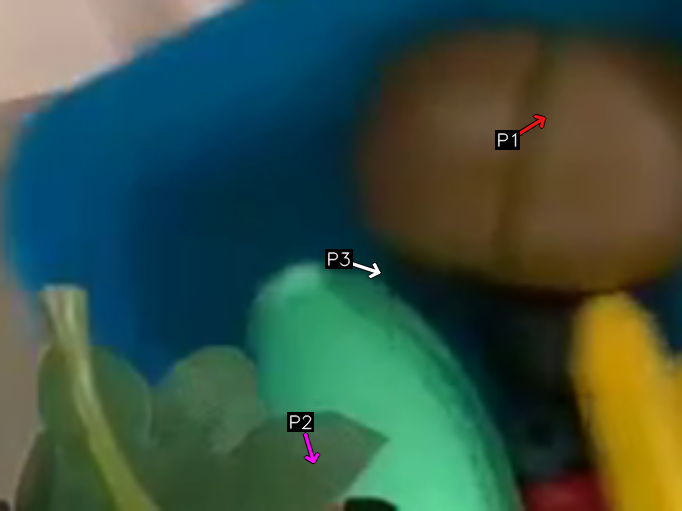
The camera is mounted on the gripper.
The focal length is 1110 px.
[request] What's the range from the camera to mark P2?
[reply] It's 3.9 inches away.
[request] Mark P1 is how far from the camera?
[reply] It's about 7.7 inches away.
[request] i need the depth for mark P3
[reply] Maybe 9.5 inches.
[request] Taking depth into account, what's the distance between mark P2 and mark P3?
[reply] ~5.6 inches
